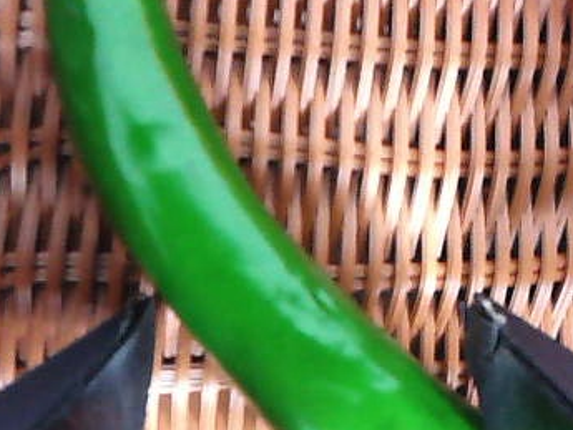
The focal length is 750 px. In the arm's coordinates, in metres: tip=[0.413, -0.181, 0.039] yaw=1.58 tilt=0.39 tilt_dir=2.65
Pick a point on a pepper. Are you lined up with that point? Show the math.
Pepper: at (216, 253)
Going straight down, the gripper lands at: (312, 321)
Error right in the picture ≈ -0.017 m
Error up in the picture ≈ 0.014 m
Picture right, in the arm's axes = (cos(yaw), sin(yaw)) = (cos(1.58), sin(1.58)) = (-0.009, 1.000)
Picture up, in the arm's axes = (-sin(yaw), cos(yaw)) = (-1.000, -0.009)
Move = error right * picture right + error up * picture up = -0.017 * (-0.009, 1.000) + 0.014 * (-1.000, -0.009) = (-0.014, -0.017) m
New position = tip + move = (0.413, -0.181) + (-0.014, -0.017) = (0.399, -0.198) m
Distance to move = sqrt((-0.014)^2 + (-0.017)^2) = 0.022 m
Lined up (within 0.02 m)? 0.022 >= 0.02, so no
